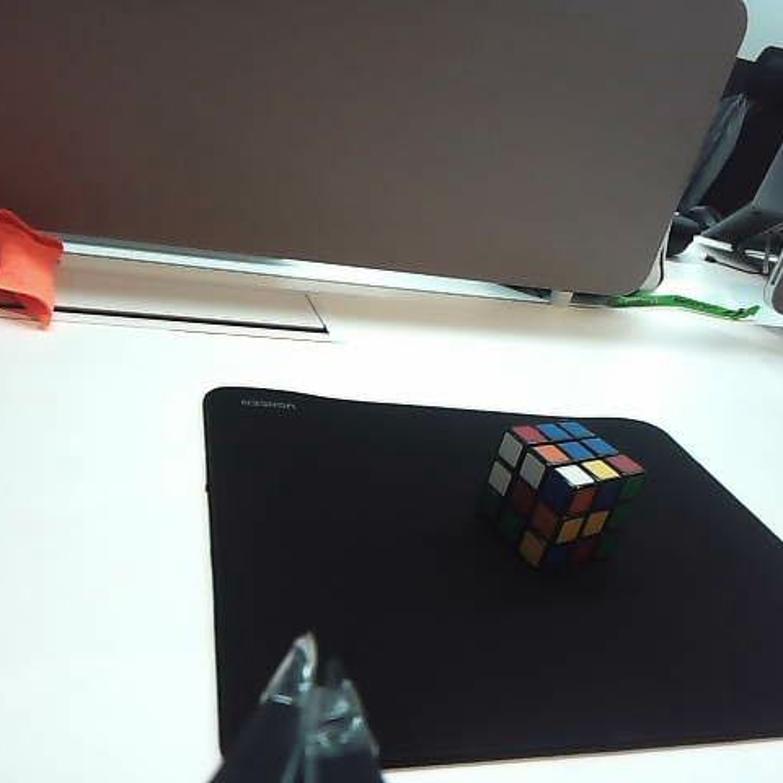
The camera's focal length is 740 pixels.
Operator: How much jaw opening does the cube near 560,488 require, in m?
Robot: approximately 0.080 m
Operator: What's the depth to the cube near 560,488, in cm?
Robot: approximately 38.0 cm
